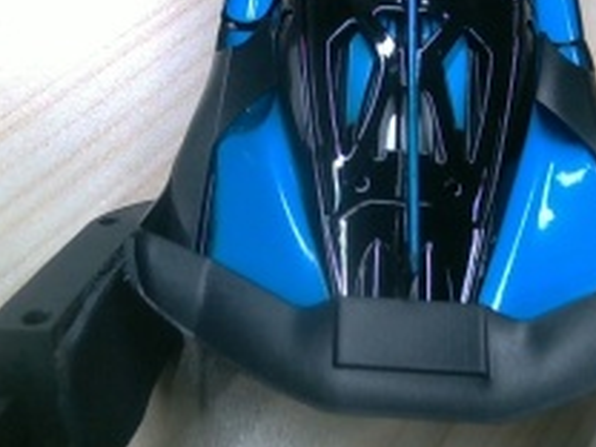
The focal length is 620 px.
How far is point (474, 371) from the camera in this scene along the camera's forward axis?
6.3 centimetres

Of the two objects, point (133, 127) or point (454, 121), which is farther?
point (133, 127)

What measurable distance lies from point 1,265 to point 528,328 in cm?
9.1

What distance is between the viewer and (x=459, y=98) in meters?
0.08

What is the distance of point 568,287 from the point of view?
2.82 inches

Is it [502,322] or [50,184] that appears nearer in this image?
[502,322]

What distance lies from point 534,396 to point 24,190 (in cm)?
9.8

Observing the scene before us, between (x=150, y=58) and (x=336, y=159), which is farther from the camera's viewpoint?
(x=150, y=58)

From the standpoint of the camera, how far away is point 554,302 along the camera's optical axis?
0.233ft

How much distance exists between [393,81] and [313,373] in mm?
38

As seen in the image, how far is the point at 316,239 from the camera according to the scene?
0.07m

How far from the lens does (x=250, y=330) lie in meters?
0.07

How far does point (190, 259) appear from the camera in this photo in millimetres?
70

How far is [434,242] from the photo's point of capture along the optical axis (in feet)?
0.24

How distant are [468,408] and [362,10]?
2.07 inches

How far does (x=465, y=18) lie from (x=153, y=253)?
0.169 feet

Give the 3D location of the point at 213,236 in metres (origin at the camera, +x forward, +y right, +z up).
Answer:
(0.075, -0.010, -0.001)

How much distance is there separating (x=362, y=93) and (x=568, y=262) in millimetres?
33

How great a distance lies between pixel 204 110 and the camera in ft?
0.28

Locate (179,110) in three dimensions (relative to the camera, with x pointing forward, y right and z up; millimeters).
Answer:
(128, -24, 23)

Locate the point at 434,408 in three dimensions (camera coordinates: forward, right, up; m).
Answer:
(0.063, 0.014, -0.019)
